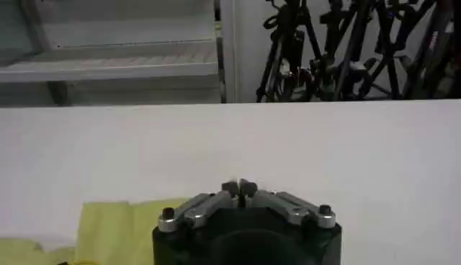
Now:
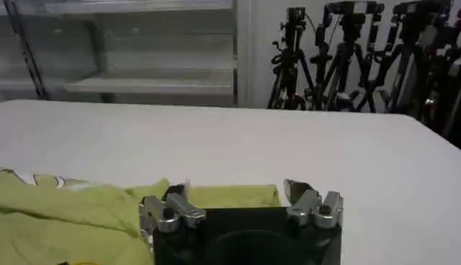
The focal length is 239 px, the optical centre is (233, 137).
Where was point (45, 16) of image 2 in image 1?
out of view
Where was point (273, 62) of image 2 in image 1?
[266, 26]
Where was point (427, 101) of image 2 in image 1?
out of view
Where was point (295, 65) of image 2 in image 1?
[299, 27]
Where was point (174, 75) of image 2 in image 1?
[138, 51]
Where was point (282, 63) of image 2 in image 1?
[278, 27]
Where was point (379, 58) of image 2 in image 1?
[402, 13]
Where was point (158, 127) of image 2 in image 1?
[83, 162]
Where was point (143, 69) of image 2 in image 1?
[98, 45]
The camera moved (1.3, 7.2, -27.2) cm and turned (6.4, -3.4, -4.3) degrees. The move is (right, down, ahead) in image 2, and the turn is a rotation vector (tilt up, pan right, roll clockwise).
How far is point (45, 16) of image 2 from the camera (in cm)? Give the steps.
Same point in image 1: out of view, so can't triangulate
Depth by eye: about 113.1 cm
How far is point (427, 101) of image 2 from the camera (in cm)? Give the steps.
Same point in image 1: out of view, so can't triangulate
Depth by eye: about 100.8 cm
